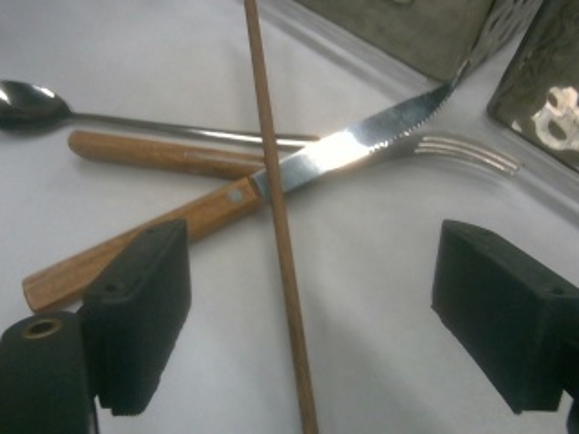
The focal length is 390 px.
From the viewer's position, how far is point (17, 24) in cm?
25.2

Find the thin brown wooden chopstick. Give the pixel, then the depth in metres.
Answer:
[281, 225], 0.159 metres

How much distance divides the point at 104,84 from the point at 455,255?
0.212m

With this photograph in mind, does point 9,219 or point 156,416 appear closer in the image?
point 156,416

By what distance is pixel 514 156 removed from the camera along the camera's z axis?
19.0cm

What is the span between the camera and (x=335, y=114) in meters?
0.206

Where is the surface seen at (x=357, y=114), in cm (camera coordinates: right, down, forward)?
(3.5, -5.3, 20.6)

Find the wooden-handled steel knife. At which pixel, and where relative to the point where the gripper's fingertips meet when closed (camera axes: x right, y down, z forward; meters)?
[292,178], offset (-0.004, -0.023, 0.055)

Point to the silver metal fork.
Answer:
(460, 152)

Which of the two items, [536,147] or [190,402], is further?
[536,147]

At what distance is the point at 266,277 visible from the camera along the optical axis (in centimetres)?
15.9

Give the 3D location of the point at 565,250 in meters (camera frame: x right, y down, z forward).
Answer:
(0.113, 0.014, 0.164)

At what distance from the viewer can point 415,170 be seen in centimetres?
18.6

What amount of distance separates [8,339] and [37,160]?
0.164 m

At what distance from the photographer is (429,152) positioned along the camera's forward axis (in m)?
0.188

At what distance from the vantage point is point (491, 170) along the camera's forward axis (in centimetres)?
18.5

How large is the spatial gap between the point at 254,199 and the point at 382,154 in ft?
0.207

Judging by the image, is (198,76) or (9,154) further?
(198,76)

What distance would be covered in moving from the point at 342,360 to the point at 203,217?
2.99 inches

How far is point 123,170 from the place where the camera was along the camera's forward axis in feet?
0.615
